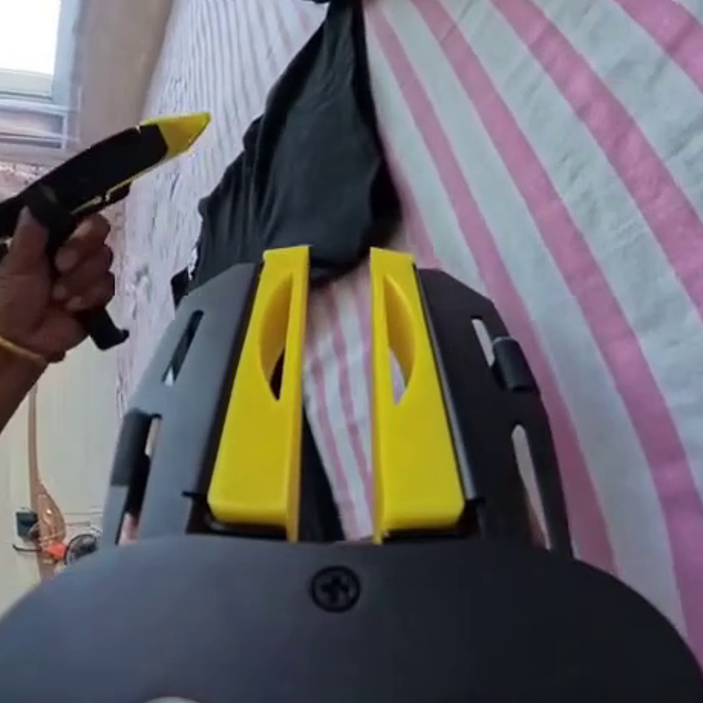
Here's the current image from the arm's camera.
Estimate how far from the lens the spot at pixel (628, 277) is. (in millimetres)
around 99 millimetres
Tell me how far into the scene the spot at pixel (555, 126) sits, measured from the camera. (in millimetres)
around 110 millimetres
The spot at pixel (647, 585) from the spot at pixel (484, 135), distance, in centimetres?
around 15.5 centimetres
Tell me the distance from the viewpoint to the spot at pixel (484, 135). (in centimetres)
around 13.6 centimetres
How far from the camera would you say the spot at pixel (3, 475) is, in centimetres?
around 125.6 centimetres
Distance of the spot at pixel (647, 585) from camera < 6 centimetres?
no
